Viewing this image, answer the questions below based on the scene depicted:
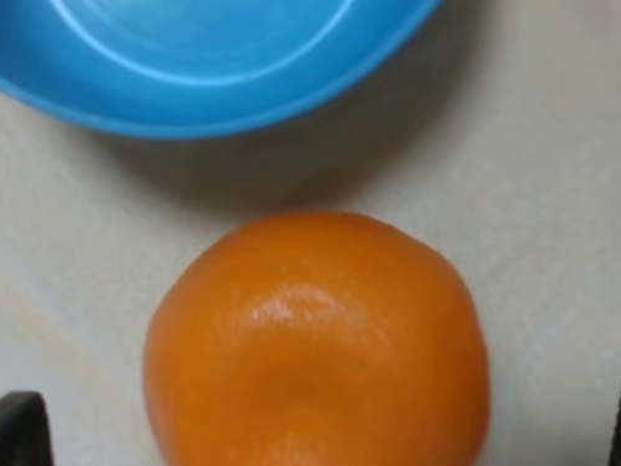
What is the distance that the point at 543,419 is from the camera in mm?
201

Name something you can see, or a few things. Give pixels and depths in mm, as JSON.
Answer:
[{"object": "fruit", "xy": [315, 371], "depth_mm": 146}, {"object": "bowl", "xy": [198, 25], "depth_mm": 185}]

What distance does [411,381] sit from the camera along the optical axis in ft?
0.478

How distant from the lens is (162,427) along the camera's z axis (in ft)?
0.514

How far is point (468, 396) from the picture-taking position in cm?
15.4

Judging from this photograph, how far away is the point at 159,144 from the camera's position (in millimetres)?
191

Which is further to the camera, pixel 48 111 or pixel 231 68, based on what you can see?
pixel 231 68

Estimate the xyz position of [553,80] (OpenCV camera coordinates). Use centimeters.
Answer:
(6.1, -3.8, 19.0)

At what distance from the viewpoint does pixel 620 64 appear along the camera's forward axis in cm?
19.0

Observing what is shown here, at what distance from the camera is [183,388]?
0.492 ft

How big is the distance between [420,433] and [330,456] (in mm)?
18

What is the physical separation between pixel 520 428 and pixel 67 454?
0.395 feet

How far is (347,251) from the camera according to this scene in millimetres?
151

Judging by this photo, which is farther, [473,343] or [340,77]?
[473,343]

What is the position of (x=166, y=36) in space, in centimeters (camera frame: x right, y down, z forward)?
(-3.5, -4.8, 18.6)

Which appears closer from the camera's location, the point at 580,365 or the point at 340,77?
the point at 340,77

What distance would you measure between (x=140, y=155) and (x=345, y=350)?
0.262ft

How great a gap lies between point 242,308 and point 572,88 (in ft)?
0.341
